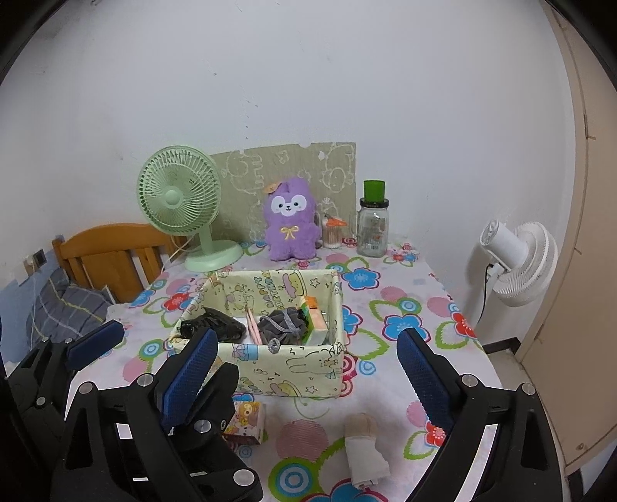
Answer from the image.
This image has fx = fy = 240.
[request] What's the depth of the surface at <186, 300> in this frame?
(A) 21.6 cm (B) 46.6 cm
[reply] B
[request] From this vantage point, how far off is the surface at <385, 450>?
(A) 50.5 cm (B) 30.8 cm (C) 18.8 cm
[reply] C
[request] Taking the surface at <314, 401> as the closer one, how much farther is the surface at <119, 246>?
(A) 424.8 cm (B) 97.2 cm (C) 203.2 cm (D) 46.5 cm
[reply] D
